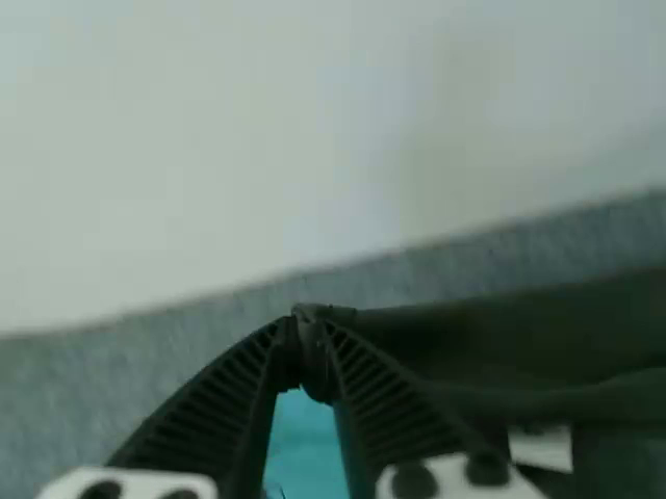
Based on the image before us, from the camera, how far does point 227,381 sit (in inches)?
4.06

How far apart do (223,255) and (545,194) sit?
0.248 m

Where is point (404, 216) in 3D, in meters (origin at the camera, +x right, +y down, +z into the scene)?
(0.061, -0.022, 0.359)

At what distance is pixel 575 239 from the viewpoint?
329mm

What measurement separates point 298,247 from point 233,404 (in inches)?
10.97

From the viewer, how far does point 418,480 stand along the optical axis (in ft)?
0.244

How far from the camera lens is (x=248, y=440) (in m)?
0.090

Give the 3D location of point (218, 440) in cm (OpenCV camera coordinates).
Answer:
(-1.9, 3.6, 8.7)

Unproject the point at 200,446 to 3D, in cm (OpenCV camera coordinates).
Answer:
(-2.2, 3.6, 8.6)

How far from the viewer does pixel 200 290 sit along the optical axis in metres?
0.380

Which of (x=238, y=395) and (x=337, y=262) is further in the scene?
(x=337, y=262)

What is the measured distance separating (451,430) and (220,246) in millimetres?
315

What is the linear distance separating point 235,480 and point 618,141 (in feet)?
1.238

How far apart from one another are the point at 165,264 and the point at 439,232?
218 mm

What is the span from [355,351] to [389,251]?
0.838ft

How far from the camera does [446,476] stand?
2.95 inches

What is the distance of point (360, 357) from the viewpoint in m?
0.111

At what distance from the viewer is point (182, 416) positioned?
0.092 m

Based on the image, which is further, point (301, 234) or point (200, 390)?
point (301, 234)

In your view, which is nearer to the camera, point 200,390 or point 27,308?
point 200,390

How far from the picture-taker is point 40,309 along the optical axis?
15.08 inches
